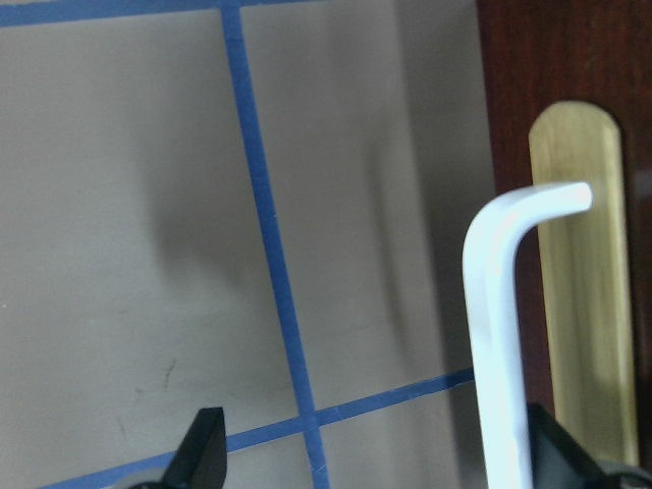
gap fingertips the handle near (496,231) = 76 mm
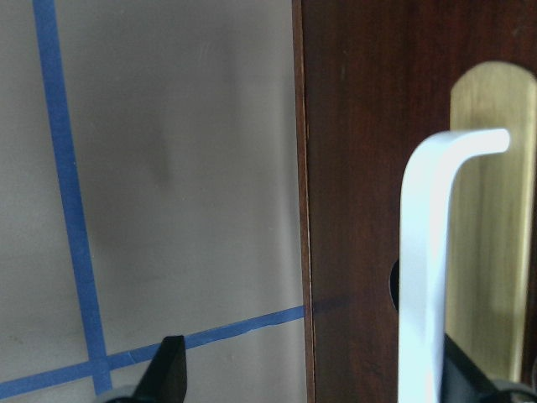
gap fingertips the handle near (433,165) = 88 mm
